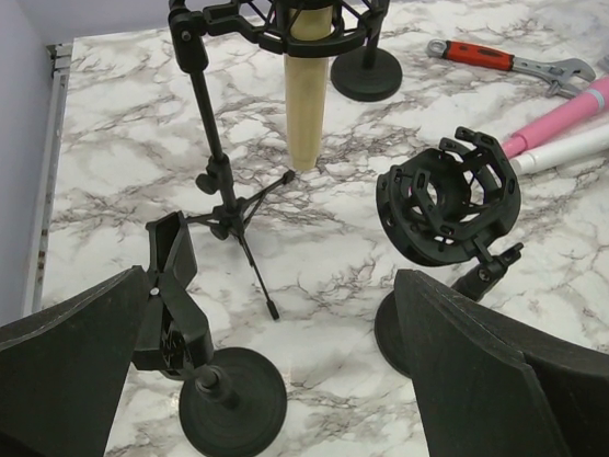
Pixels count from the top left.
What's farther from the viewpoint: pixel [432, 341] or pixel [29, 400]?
Pixel [432, 341] is the more distant one.

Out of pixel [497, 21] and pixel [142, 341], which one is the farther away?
Pixel [497, 21].

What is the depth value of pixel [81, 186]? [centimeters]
The camera is 56.1cm from pixel [81, 186].

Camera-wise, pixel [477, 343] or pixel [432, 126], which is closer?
Pixel [477, 343], it seems.

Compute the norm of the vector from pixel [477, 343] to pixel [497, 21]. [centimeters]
Close to 81.2cm.

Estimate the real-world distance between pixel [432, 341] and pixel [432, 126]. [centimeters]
Just about 56.0cm.

